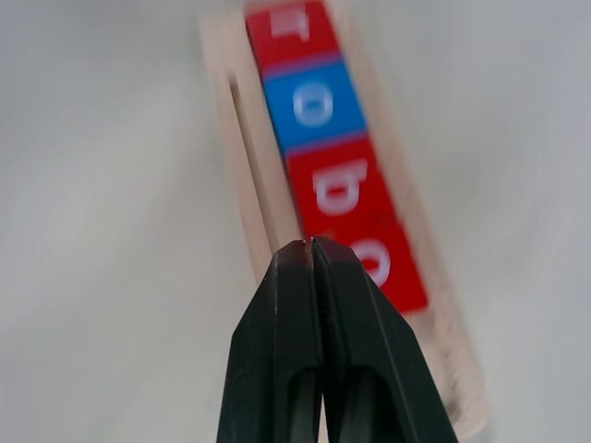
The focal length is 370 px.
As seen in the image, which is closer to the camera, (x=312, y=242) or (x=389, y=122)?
(x=312, y=242)

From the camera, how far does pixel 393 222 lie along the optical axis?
113mm

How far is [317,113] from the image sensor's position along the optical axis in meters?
0.12

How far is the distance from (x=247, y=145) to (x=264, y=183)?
0.048ft

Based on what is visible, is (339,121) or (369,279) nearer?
(369,279)

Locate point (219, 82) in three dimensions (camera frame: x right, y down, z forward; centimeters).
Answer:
(-2.4, -4.6, 12.1)

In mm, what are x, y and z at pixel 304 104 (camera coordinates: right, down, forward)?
(5, -39, 123)

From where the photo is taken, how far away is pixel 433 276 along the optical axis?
4.65 inches

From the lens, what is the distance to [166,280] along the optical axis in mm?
136

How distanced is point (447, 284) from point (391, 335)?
6.7cm

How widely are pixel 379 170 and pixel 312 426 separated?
0.08 meters

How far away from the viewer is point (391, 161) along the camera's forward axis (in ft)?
0.42

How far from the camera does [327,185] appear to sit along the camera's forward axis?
11.6cm

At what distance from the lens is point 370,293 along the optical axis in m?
0.07

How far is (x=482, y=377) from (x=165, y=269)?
11.3 centimetres

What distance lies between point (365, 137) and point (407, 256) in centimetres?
4.1

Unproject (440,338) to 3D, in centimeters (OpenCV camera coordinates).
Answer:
(4.7, 3.7, 11.4)

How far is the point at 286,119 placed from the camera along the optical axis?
0.12 meters

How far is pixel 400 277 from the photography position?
0.11 m
